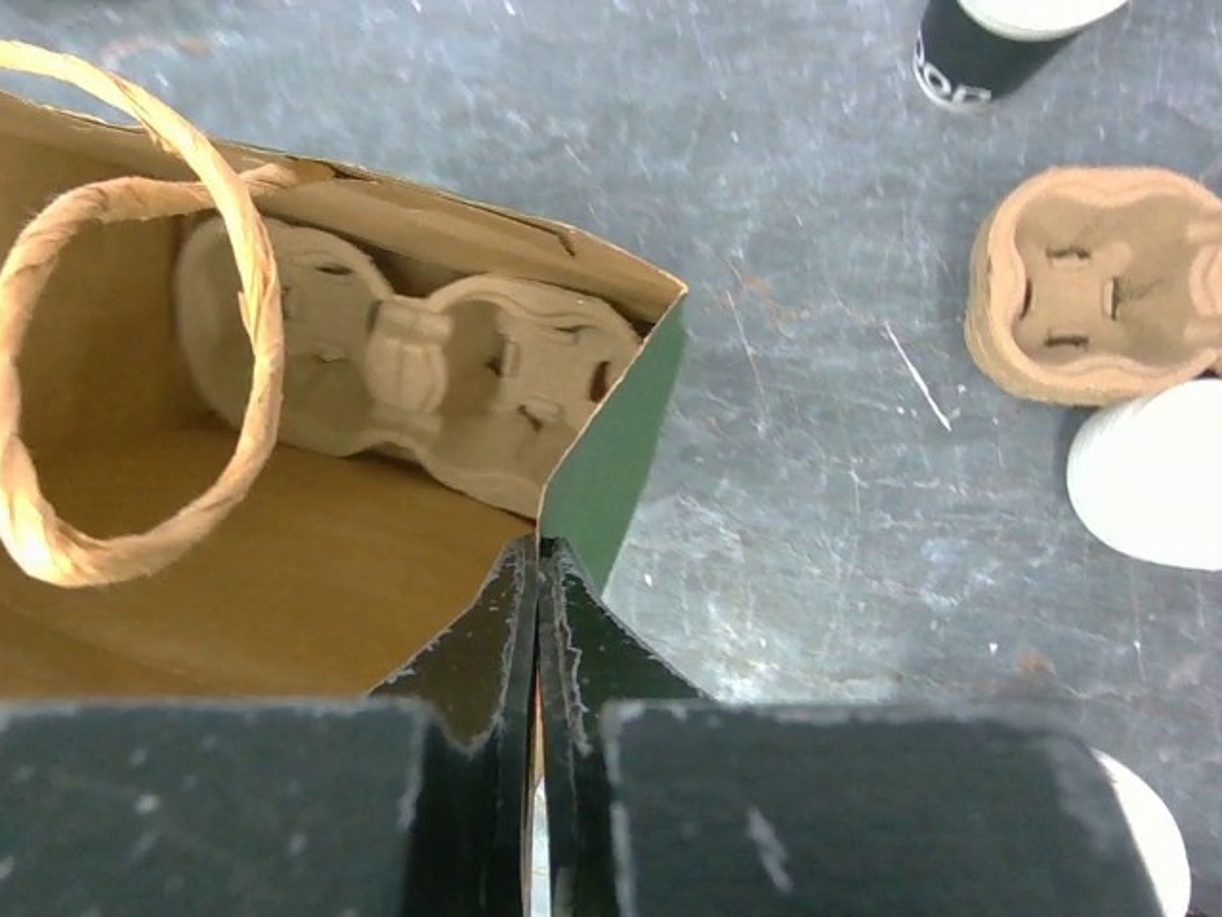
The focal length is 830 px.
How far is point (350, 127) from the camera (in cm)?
51.6
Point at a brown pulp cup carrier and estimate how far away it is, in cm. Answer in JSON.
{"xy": [1144, 285], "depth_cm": 40.4}
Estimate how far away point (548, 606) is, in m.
0.11
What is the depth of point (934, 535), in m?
0.46
